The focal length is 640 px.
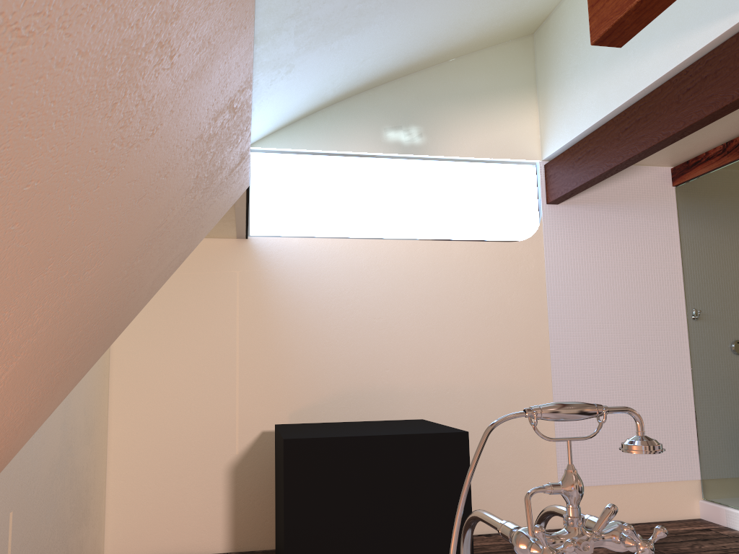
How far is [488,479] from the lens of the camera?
13.7 ft

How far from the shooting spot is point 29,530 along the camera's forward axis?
2419 millimetres

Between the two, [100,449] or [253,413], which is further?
[253,413]

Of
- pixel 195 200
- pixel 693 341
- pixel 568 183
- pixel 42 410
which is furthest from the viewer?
pixel 693 341

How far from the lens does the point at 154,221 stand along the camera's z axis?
44.1 inches

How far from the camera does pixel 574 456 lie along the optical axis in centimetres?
431

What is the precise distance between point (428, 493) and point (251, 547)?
1467mm

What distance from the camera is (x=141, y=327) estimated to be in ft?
12.7

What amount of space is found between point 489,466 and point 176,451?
1.99m

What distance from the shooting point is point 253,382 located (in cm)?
396

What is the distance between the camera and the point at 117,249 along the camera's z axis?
1.05 metres

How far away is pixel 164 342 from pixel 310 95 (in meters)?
1.76

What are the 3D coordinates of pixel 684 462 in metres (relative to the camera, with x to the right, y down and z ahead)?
(2.20, 1.12, 4.46)

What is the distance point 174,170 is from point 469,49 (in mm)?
3960

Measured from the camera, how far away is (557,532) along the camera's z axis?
104cm

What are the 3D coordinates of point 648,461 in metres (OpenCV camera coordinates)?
(1.92, 1.10, 4.41)

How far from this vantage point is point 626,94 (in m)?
3.56

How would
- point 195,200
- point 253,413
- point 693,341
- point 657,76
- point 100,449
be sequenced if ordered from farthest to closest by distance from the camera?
1. point 693,341
2. point 253,413
3. point 100,449
4. point 657,76
5. point 195,200

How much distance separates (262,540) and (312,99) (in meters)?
2.75

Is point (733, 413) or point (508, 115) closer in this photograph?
point (733, 413)

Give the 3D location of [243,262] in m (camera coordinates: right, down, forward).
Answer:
(-0.79, -0.25, 4.04)

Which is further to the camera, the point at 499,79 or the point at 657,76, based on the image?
the point at 499,79

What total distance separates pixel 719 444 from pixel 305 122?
351 centimetres
